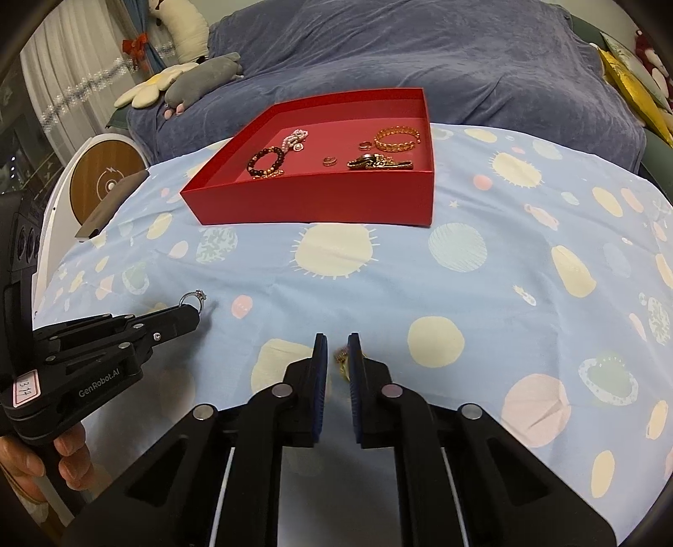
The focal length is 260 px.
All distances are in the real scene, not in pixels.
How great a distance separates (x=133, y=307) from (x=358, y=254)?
0.761 feet

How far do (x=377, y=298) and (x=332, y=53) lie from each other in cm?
112.8

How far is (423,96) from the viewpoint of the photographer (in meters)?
0.260

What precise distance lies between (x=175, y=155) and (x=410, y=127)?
1.094m

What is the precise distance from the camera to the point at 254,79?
81.3 cm

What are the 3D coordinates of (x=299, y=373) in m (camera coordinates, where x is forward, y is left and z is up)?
(0.092, 0.014, -0.038)

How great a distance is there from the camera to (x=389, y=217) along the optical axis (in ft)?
0.636

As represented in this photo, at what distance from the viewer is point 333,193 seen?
18.7cm

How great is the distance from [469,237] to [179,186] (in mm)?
404

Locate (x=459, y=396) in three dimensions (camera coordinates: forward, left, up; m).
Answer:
(0.119, -0.067, -0.067)

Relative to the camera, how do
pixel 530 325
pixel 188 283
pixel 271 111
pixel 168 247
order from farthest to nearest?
pixel 271 111 → pixel 168 247 → pixel 188 283 → pixel 530 325

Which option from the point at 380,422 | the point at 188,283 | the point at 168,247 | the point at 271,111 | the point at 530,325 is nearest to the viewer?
the point at 380,422

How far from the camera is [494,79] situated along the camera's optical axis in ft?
1.637

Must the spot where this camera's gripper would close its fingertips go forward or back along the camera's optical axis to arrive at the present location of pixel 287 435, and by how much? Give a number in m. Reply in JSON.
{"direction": "back", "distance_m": 0.064}

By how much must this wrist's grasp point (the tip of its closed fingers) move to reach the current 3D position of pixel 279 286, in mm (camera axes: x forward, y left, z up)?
(57, 43, 27)

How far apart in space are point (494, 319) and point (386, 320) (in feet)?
0.233

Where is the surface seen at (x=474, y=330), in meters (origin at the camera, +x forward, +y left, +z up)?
(0.139, -0.083, -0.035)

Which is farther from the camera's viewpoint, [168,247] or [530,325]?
[168,247]

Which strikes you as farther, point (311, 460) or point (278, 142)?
point (278, 142)

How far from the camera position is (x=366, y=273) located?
0.588 feet

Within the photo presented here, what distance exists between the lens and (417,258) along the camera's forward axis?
178 millimetres

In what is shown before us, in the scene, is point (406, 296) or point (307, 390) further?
point (406, 296)

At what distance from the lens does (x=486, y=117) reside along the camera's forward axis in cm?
55.2

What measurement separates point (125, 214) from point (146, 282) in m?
0.249

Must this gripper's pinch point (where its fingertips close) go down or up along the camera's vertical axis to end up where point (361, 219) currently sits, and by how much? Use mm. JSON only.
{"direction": "up", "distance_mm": 79}

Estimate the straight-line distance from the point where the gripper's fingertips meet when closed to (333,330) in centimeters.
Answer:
2.9

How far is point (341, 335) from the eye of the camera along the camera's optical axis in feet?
0.510
